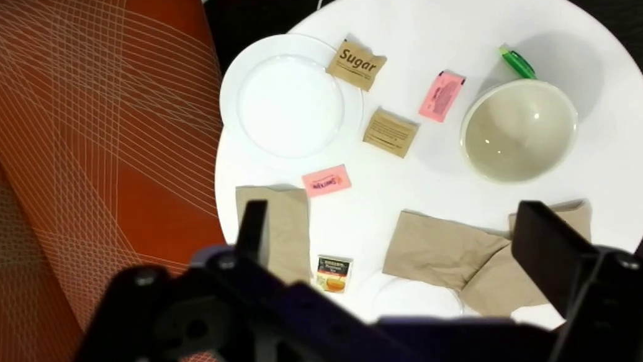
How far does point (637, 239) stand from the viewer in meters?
0.671

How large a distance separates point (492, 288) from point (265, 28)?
0.865 metres

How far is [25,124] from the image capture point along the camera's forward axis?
872mm

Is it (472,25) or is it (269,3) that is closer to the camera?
(472,25)

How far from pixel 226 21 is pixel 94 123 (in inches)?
19.81

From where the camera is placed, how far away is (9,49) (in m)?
0.813

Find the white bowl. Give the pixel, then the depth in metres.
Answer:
(519, 133), 0.596 metres

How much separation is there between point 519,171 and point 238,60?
0.379 m

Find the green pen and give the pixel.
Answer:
[519,63]

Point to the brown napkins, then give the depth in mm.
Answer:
(444, 248), 683 mm

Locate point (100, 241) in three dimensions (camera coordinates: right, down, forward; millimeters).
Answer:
(-481, 131, 980)

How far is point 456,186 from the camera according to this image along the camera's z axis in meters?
0.639

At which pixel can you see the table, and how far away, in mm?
(431, 21), 537 mm

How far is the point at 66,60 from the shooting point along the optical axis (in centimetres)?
81.7

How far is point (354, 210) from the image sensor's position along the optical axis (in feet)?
2.167

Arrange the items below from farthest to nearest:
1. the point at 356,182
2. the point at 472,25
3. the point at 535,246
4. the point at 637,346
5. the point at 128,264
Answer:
the point at 128,264 → the point at 356,182 → the point at 472,25 → the point at 535,246 → the point at 637,346

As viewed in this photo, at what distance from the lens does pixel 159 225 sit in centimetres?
95.6

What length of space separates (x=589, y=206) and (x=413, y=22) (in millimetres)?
361

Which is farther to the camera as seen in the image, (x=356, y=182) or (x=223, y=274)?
(x=356, y=182)

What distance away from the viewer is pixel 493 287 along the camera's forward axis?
27.71 inches

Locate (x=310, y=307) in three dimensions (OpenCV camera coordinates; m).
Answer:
(-0.002, 0.025, 0.091)
